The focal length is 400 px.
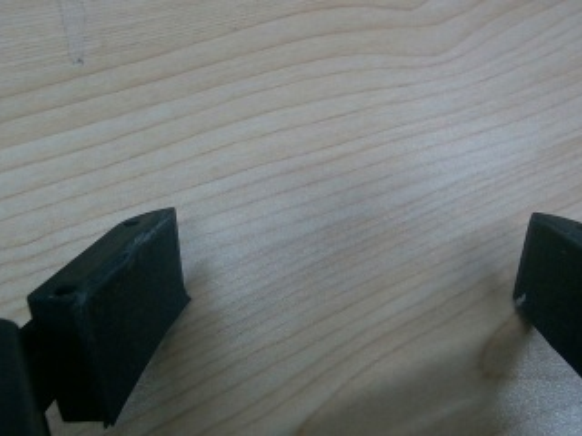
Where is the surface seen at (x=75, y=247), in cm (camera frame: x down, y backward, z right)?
(0.8, -11.0, -5.8)

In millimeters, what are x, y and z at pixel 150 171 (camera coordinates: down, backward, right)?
(-14, -119, -42)

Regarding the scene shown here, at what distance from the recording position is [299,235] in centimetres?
10.8

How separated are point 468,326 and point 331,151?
0.06 m

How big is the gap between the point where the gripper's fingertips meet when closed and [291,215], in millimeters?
18

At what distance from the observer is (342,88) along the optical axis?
0.430 feet

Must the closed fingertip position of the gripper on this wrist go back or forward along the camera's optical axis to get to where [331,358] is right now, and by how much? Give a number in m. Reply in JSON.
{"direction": "back", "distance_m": 0.019}

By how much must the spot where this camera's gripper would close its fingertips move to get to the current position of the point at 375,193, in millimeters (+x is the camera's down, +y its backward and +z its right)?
(-15, 0, 9)

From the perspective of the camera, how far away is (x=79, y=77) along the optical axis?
0.451 feet

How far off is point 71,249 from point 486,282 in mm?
111

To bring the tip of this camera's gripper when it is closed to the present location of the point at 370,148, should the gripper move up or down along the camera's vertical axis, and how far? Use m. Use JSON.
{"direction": "up", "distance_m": 0.029}

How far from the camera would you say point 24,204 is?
0.382 feet

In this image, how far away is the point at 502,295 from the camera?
99 mm

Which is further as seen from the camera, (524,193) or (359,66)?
(359,66)

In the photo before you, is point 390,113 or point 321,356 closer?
point 321,356

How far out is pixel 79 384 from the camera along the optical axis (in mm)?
64

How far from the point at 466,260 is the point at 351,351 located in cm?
3.9

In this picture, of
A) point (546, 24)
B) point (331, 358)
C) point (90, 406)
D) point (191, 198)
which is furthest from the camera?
point (546, 24)

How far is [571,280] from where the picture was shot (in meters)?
0.07

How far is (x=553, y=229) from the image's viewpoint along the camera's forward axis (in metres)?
0.07

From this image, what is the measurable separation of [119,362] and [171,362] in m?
0.03

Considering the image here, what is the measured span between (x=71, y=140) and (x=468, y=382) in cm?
13.1

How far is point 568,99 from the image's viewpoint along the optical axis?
126 millimetres

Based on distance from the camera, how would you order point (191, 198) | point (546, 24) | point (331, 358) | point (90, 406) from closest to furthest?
1. point (90, 406)
2. point (331, 358)
3. point (191, 198)
4. point (546, 24)

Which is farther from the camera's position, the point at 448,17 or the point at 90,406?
the point at 448,17

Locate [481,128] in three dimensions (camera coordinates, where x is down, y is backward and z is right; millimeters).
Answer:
(-29, -122, 60)

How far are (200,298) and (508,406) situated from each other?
7.8 centimetres
